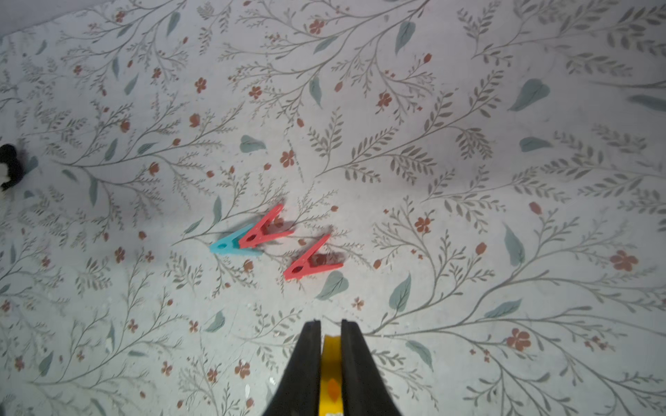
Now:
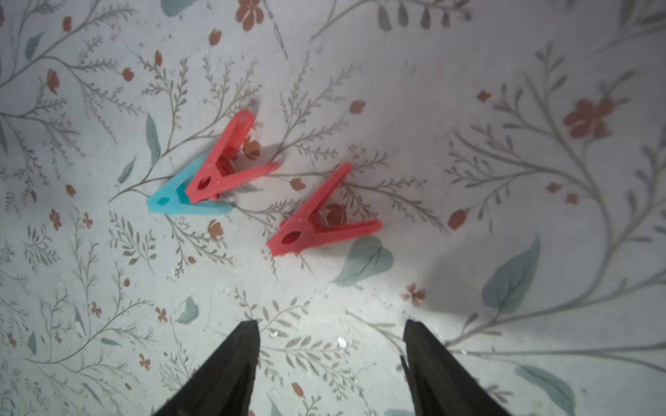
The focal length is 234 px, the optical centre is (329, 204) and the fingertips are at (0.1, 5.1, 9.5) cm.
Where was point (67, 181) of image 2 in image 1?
[142, 229]
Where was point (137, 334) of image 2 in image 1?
[166, 344]
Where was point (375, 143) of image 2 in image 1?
[341, 225]
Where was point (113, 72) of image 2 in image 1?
[200, 171]
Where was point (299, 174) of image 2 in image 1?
[303, 237]
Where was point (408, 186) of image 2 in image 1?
[356, 247]
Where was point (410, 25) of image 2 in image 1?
[357, 179]
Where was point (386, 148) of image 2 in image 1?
[346, 228]
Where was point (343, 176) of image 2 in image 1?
[326, 239]
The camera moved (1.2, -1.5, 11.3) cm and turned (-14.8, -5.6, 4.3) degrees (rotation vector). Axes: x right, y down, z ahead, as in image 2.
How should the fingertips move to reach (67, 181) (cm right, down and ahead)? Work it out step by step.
Match in image 1: (142, 229)
Lens distortion: small
With the camera's turn undone = (142, 229) rotated by (14.8, 5.6, -4.3) degrees = (177, 181)
Disparity in x = 177 - 67 = 110 px
Pixels from centre = 177 - 329 = -152 px
Depth = (focal length * move right - pixels from centre * move ahead) / disparity = (234 * 1.2 - (-152) * 11.3) / 110 = (280.8 - (-1717.6)) / 110 = 1998.4 / 110 = 18.2 cm
Right of the camera ≈ -20.5 cm
Down from the camera ≈ -1.7 cm
Offset = (right, down, depth) - fingertips = (-20.5, -1.7, 18.2) - (0.1, 5.1, 9.5) = (-20.6, -6.8, 8.7) cm
If I closed now, would that point be between the fingertips? no
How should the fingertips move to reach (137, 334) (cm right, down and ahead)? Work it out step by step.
Match in image 1: (166, 344)
Lens distortion: small
With the camera's turn undone = (166, 344) rotated by (14.8, 5.6, -4.3) degrees = (220, 275)
Disparity in x = 220 - 137 = 83 px
Pixels from centre = 220 - 329 = -109 px
Depth = (focal length * move right - pixels from centre * move ahead) / disparity = (234 * 1.2 - (-109) * 11.3) / 83 = (280.8 - (-1231.7)) / 83 = 1512.5 / 83 = 18.2 cm
Right of the camera ≈ -15.1 cm
Down from the camera ≈ 9.5 cm
Offset = (right, down, depth) - fingertips = (-15.1, 9.5, 18.2) - (0.1, 5.1, 9.5) = (-15.2, 4.4, 8.7) cm
If I closed now, would that point be between the fingertips? no
